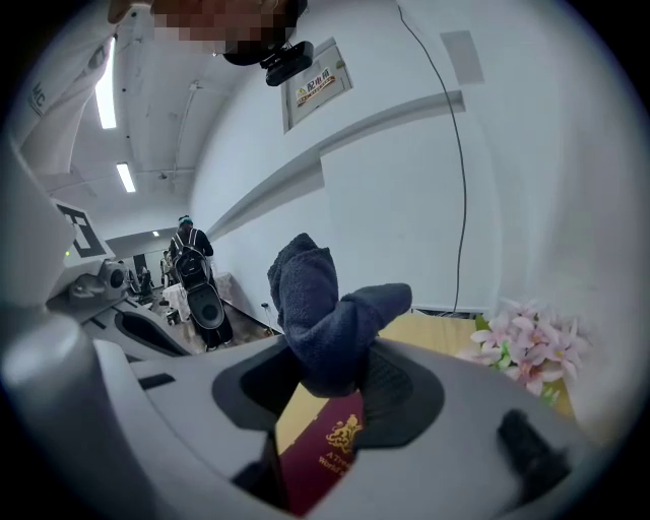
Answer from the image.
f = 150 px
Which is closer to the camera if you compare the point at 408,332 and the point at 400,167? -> point at 408,332
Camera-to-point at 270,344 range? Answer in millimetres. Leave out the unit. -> 81
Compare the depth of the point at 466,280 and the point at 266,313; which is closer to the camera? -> point at 466,280
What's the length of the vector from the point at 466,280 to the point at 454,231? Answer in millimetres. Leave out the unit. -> 182
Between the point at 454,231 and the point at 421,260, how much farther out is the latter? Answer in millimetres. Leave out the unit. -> 92
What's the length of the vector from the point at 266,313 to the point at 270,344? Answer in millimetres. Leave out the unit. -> 1790
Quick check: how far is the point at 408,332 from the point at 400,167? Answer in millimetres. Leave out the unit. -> 564
